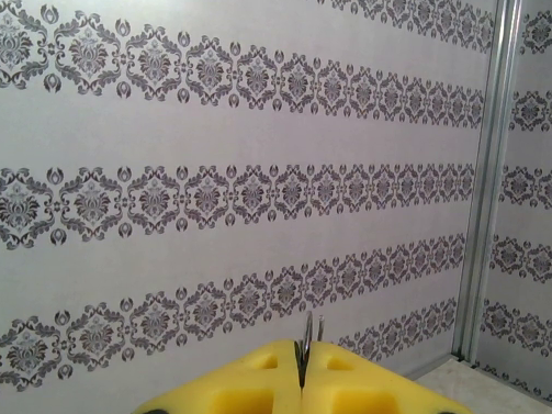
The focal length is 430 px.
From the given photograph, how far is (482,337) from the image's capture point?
850mm

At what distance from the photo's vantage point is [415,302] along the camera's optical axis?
768 mm

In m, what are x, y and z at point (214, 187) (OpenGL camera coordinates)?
(-0.068, 0.022, -0.488)

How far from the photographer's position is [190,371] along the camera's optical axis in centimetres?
51.0

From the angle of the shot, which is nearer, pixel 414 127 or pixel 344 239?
pixel 344 239

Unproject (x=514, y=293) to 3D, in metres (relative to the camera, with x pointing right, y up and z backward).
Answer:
(0.452, -0.165, -0.792)

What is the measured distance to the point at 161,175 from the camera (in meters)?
0.45

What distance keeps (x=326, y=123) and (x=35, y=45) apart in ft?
1.10

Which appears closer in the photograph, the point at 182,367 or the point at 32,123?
the point at 32,123

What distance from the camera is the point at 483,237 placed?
32.13 inches

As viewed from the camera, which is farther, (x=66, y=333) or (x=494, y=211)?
(x=494, y=211)

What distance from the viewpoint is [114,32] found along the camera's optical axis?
1.311ft

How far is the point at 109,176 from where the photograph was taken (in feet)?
1.38

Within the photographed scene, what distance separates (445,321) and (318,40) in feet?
1.98

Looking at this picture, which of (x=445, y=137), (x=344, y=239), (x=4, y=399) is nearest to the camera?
(x=4, y=399)

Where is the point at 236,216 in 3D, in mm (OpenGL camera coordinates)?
(-46, -12, -512)

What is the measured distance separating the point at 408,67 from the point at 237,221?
1.192 feet

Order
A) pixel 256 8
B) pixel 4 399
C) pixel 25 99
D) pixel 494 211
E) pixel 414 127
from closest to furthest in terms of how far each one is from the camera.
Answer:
1. pixel 25 99
2. pixel 4 399
3. pixel 256 8
4. pixel 414 127
5. pixel 494 211

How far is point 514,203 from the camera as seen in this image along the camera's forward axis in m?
0.78

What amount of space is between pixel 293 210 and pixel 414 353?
426mm

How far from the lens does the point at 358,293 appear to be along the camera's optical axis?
0.67 meters

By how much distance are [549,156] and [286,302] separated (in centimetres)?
52.9

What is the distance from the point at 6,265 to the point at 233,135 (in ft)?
0.82
